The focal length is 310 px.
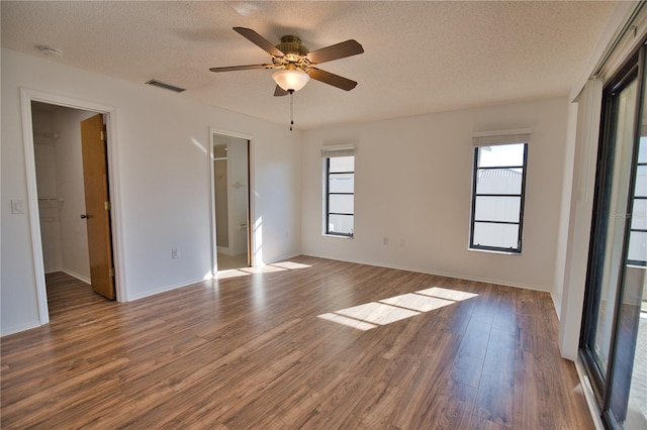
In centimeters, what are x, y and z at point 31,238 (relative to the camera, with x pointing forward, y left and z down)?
(287, 275, 22)

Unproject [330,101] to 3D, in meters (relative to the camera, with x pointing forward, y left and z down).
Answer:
(4.04, -0.09, -1.50)

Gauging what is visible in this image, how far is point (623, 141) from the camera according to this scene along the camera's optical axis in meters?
1.91

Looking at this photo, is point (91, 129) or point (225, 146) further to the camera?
point (225, 146)

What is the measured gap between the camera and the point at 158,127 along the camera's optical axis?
3.78 metres

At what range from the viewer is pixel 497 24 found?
217cm

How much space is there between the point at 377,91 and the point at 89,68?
304cm

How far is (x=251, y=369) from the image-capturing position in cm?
226

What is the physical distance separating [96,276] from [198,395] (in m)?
2.80

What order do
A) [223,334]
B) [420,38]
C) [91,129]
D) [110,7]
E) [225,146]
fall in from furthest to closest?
[225,146] → [91,129] → [223,334] → [420,38] → [110,7]

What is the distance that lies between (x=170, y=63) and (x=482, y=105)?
12.8ft

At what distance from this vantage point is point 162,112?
3.81 meters

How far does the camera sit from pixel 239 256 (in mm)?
6098

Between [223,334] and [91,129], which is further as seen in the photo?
[91,129]

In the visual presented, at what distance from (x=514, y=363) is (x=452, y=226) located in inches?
99.4

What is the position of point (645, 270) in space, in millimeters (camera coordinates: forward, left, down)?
(1484, -1566, 268)

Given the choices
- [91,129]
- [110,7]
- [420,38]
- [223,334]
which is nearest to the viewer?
[110,7]

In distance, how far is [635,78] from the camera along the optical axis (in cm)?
179

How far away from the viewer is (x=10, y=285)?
277cm

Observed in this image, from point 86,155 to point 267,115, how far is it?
8.06ft

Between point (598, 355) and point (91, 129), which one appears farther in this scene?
point (91, 129)

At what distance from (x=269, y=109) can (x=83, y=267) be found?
11.6ft

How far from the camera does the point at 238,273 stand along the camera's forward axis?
15.9 feet
